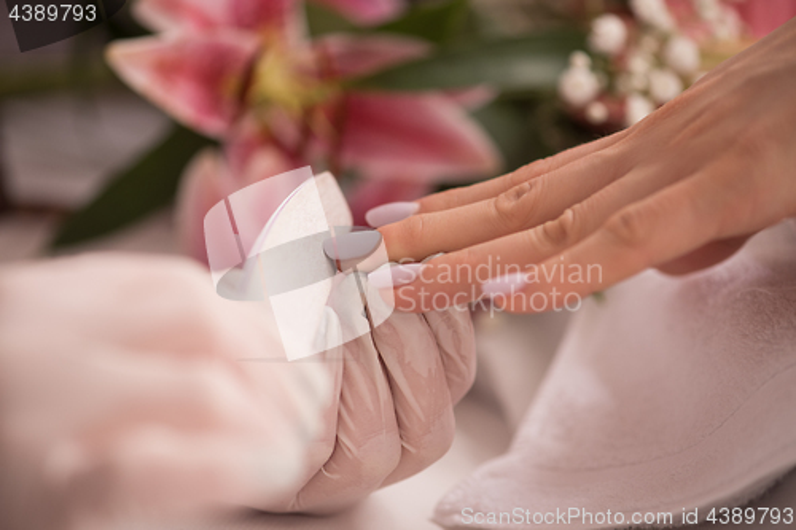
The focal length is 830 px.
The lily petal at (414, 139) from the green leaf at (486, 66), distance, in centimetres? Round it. Straight-line distance, the lily petal at (414, 139) to the green leaf at (486, 66): 5 centimetres.
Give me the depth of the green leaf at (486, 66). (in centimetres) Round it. Measured from the camera, the green leaf at (486, 66) is 38 centimetres away.
